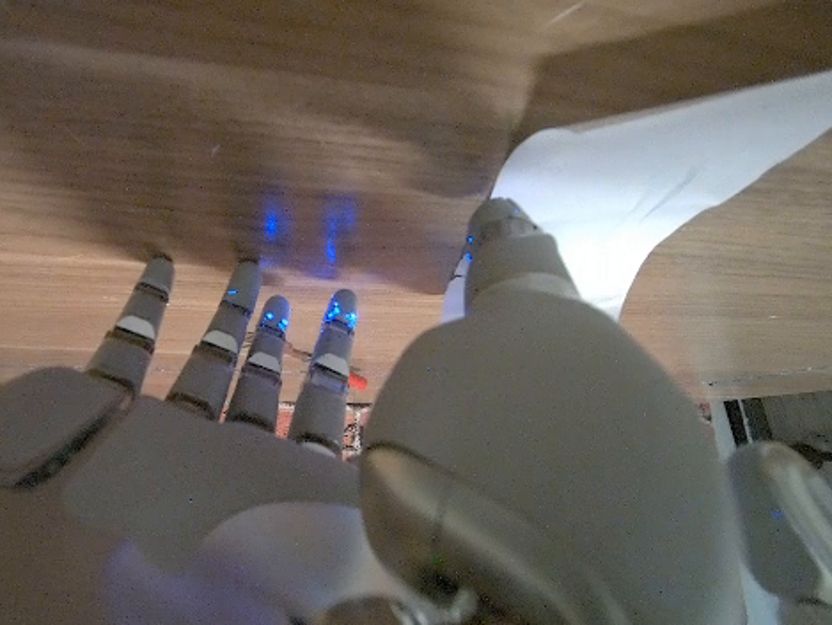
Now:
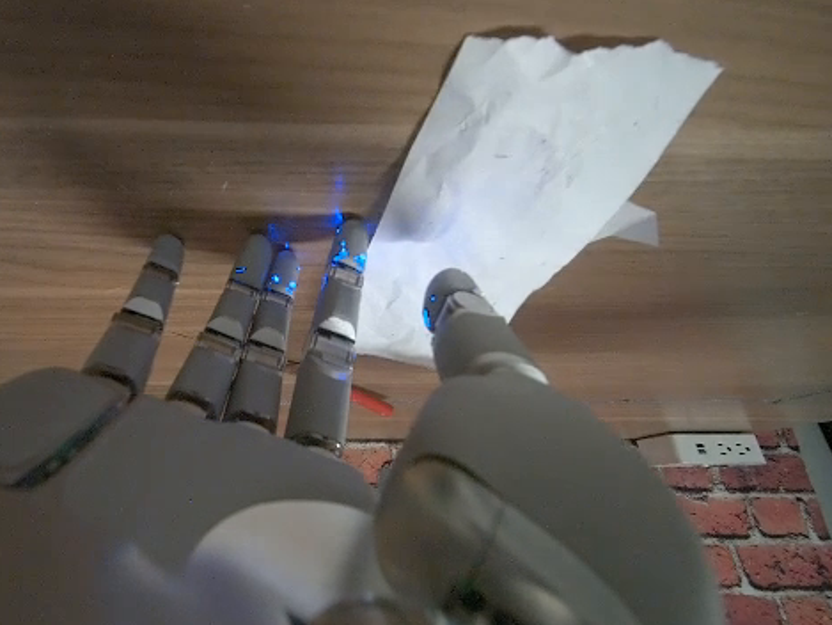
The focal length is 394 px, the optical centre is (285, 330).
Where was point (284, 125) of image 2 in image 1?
[303, 77]
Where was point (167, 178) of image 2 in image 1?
[139, 133]
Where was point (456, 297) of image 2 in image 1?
moved
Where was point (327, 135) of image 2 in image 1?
[357, 97]
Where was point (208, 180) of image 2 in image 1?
[193, 140]
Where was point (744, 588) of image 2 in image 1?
hidden
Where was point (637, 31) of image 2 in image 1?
out of view
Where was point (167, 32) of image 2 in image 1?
out of view
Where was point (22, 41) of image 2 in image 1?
out of view
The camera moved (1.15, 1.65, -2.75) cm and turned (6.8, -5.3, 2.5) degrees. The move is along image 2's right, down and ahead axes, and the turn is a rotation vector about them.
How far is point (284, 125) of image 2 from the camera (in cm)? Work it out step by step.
Match in image 1: (303, 77)
Lens distortion: small, but non-square pixels can throw off triangulation
Depth: about 12.9 cm
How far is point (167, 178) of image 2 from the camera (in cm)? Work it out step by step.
Match in image 1: (139, 133)
Lens distortion: small, but non-square pixels can throw off triangulation
Depth: about 14.8 cm
